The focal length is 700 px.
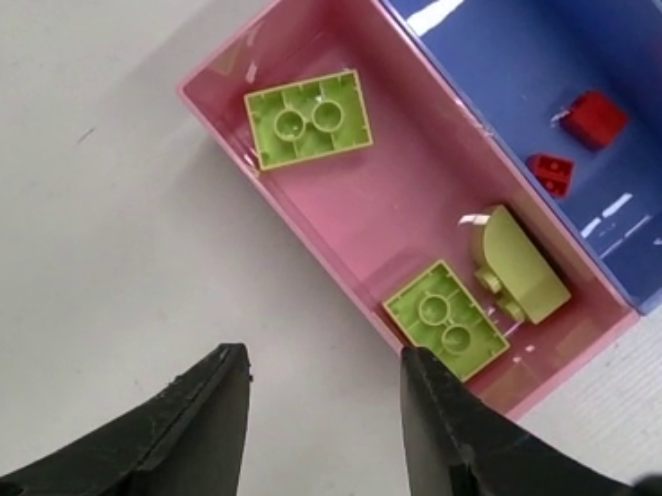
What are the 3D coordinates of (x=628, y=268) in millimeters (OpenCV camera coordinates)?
(119, 8, 278)

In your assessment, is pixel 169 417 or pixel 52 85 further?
pixel 52 85

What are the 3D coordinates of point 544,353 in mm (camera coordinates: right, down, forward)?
(82, 40, 266)

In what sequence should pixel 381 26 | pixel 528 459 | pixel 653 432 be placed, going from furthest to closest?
pixel 653 432, pixel 381 26, pixel 528 459

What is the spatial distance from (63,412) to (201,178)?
0.412 ft

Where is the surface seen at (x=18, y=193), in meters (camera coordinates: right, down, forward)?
(-0.141, -0.025, 0.321)

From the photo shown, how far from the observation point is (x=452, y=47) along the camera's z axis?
30.9 centimetres

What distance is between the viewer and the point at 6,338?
12.71 inches

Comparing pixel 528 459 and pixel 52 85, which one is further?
pixel 52 85

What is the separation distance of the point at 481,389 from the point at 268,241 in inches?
4.47

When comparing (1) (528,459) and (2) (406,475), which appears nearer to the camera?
(1) (528,459)

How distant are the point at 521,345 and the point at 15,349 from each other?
0.23 m

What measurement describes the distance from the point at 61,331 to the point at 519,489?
0.946 feet

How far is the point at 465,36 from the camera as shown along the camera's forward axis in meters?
0.31

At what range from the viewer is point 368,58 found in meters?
0.30

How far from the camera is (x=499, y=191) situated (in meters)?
0.28

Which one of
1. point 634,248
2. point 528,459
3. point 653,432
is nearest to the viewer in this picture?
point 528,459

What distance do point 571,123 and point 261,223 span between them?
0.463ft

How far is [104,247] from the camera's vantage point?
1.051 ft

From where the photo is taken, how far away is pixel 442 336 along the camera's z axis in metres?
0.29

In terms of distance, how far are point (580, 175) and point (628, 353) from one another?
0.08 m

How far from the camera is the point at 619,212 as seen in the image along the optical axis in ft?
1.01

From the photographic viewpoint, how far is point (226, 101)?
294mm
